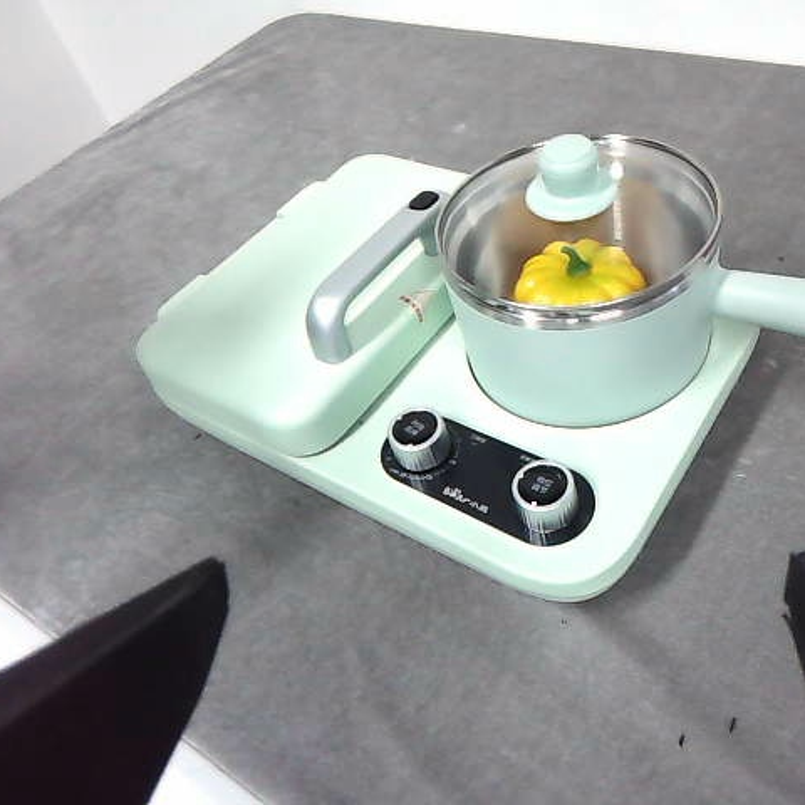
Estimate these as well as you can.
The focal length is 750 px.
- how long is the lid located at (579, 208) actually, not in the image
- 15.3 centimetres.
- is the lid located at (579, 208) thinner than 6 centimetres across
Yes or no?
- No.
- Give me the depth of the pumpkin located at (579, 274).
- 44.3 centimetres.
